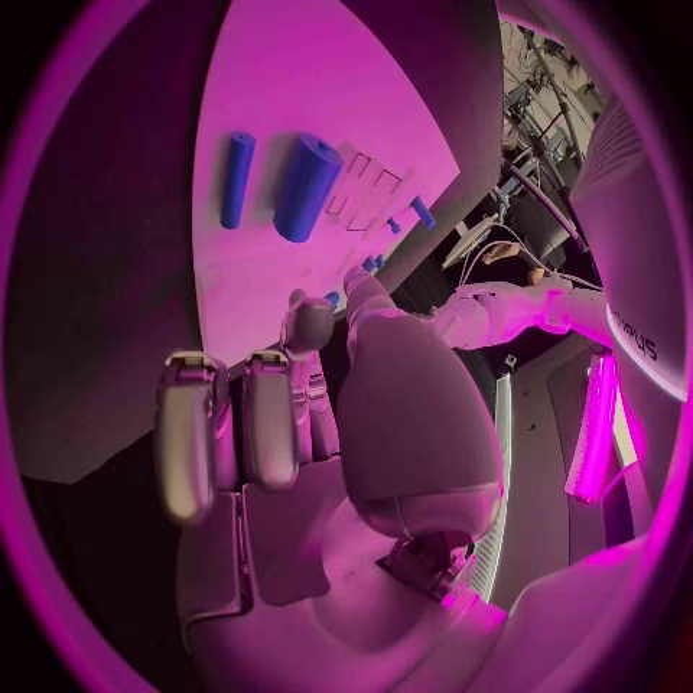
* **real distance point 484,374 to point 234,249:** 275.7 centimeters
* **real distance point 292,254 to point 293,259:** 0.8 centimeters
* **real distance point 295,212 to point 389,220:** 18.7 centimeters
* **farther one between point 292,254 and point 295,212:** point 292,254
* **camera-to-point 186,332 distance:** 17.4 centimeters
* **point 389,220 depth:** 26.0 centimeters
